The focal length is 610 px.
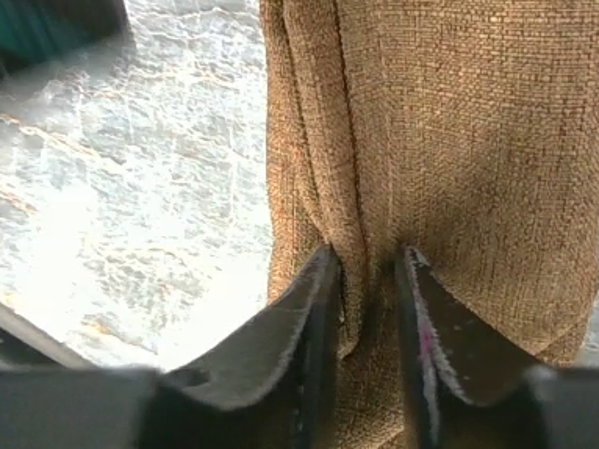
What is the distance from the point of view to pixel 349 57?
0.14 m

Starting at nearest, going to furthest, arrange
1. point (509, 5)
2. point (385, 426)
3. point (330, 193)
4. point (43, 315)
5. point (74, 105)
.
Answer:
1. point (509, 5)
2. point (330, 193)
3. point (385, 426)
4. point (74, 105)
5. point (43, 315)

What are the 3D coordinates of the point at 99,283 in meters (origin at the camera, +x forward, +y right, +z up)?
(0.207, -0.063, -0.019)

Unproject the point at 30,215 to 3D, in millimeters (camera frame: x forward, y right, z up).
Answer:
(208, -86, 4)

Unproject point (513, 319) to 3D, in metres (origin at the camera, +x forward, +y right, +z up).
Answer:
(0.142, 0.051, -0.023)

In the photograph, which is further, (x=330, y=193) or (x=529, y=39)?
(x=330, y=193)

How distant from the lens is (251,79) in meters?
0.16

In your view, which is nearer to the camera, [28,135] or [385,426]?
[385,426]

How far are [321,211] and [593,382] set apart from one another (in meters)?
0.11

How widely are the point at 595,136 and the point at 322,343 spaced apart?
2.89 inches

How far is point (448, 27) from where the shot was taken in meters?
0.12

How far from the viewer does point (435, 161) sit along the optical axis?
0.14 metres

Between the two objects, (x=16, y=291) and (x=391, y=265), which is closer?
(x=391, y=265)

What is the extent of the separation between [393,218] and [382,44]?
0.04m

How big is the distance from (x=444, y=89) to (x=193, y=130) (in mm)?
73

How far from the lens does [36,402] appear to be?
3.7 centimetres

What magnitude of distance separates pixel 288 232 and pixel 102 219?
0.07 m

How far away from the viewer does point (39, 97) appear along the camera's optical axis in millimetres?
188

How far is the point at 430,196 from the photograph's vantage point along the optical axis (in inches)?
5.47

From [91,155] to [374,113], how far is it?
0.307 ft

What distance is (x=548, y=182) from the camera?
0.420 feet

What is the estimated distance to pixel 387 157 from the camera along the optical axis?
0.458 ft

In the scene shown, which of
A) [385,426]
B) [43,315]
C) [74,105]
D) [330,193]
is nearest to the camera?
[330,193]
